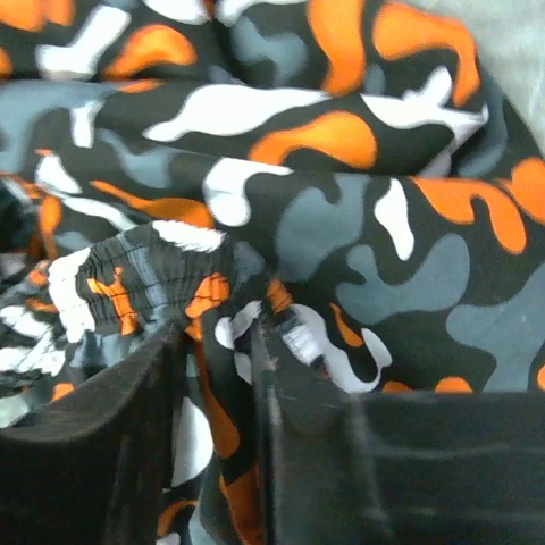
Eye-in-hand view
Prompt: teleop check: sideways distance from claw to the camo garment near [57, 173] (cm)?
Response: Approximately 6.4 cm left.

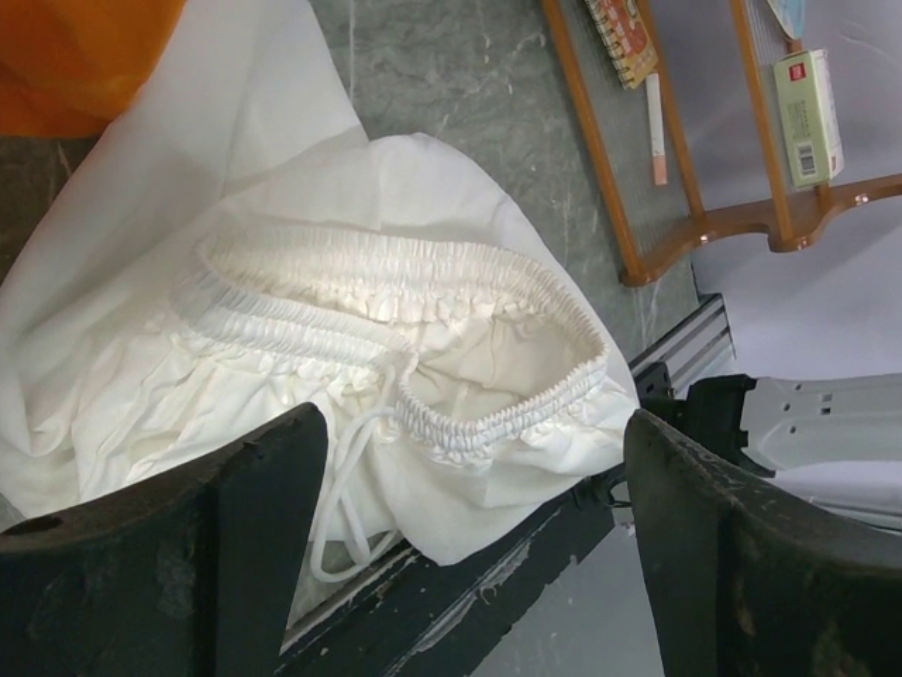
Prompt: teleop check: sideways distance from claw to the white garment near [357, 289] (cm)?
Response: Approximately 6.9 cm left.

